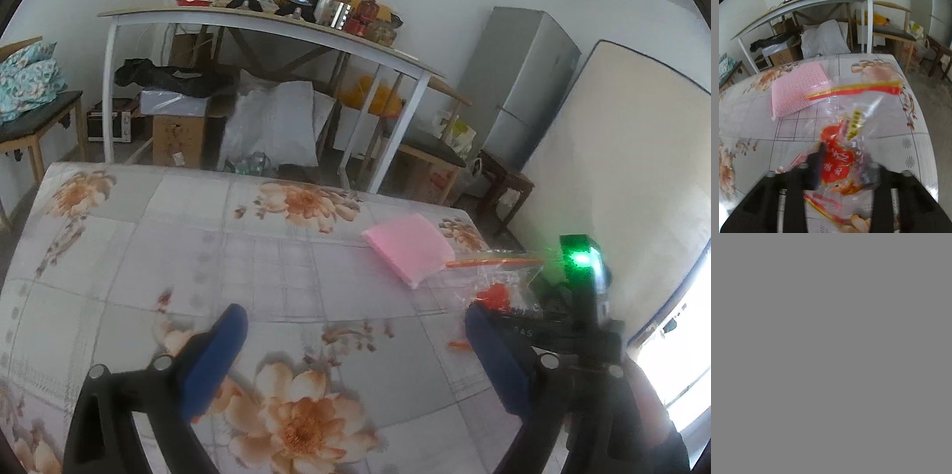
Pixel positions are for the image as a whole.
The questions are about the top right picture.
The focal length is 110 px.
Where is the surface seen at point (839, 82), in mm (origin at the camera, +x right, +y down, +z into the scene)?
(7, -61, 193)

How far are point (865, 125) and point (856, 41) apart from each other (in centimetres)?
148.4

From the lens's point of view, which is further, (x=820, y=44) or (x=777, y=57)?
(x=820, y=44)

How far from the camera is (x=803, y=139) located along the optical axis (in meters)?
0.14

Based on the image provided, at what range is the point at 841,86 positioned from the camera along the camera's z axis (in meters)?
0.19

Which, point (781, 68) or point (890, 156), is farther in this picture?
point (781, 68)

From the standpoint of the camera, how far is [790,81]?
0.17 m

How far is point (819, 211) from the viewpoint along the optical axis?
8.9 centimetres

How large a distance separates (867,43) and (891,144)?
75.2 cm

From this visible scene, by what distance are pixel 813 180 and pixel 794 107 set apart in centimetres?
11.5

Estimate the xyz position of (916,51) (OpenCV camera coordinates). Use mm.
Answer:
(905, -741, 826)

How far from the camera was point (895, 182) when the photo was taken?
0.06 metres

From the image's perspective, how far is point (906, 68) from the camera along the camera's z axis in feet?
2.62

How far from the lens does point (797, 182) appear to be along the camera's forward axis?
61 millimetres

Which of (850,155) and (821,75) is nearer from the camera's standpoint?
(850,155)

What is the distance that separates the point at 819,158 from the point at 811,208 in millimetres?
69

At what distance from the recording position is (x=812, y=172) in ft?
0.25
